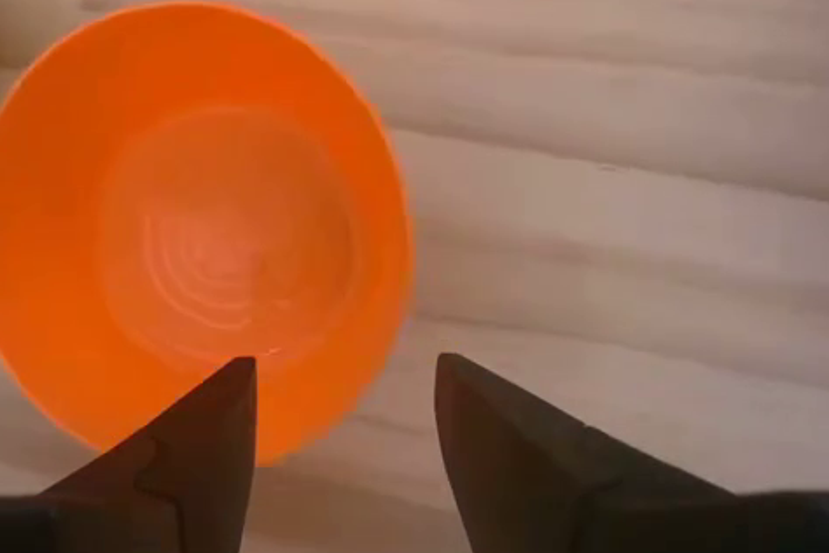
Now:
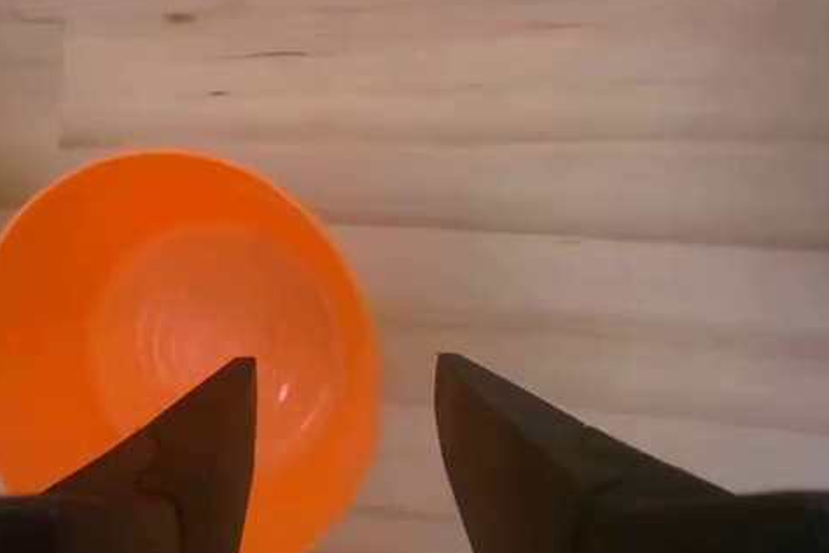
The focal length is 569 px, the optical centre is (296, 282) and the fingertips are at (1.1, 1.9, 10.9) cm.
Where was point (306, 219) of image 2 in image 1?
[358, 101]
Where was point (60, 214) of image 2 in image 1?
[81, 65]
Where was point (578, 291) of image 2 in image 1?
[605, 222]
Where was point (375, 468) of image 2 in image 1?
[380, 382]
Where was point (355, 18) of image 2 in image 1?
out of view
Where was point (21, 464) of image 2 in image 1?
[28, 359]
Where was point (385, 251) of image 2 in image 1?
[420, 162]
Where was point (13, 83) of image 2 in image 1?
out of view
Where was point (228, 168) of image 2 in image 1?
[269, 29]
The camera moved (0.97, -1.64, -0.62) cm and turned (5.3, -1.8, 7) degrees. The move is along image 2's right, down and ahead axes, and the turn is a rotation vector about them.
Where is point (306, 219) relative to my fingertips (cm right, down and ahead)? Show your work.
Same point in image 1: (358, 101)
Lens distortion: small
With the camera's turn undone = (358, 101) rotated by (-5.3, 1.8, -7) degrees = (355, 150)
Parallax in y = 150 - 219 = -69 px
Pixels from centre = 150 - 282 = -132 px
Depth = (focal length * move down - pixels from centre * move ahead) / parallax = (569 * (-1.64) - (-132) * (-0.62)) / (-69) = (-933.16 - 81.84) / (-69) = -1015 / (-69) = 14.7 cm
Right of the camera = (x - centre x) * depth / focal length = (306 - 296) * 14.7 / 569 = 0.3 cm
Down from the camera = (y - centre y) * depth / focal length = (219 - 282) * 14.7 / 569 = -1.6 cm
Offset = (right, down, depth) - fingertips = (0.3, -1.6, 14.7) - (1.1, 1.9, 10.9) = (-0.8, -3.5, 3.8) cm
Between the fingers? no
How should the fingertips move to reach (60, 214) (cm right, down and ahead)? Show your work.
Same point in image 1: (81, 65)
Lens distortion: small
With the camera's turn undone = (81, 65) rotated by (-5.3, 1.8, -7) degrees = (86, 151)
Parallax in y = 151 - 214 = -63 px
Pixels from centre = 151 - 282 = -131 px
Depth = (focal length * move down - pixels from centre * move ahead) / parallax = (569 * (-1.64) - (-131) * (-0.62)) / (-63) = (-933.16 - 81.22) / (-63) = -1014.38 / (-63) = 16.1 cm
Right of the camera = (x - centre x) * depth / focal length = (60 - 296) * 16.1 / 569 = -6.7 cm
Down from the camera = (y - centre y) * depth / focal length = (214 - 282) * 16.1 / 569 = -1.9 cm
Offset = (right, down, depth) - fingertips = (-6.7, -1.9, 16.1) - (1.1, 1.9, 10.9) = (-7.8, -3.8, 5.2) cm
Between the fingers? no
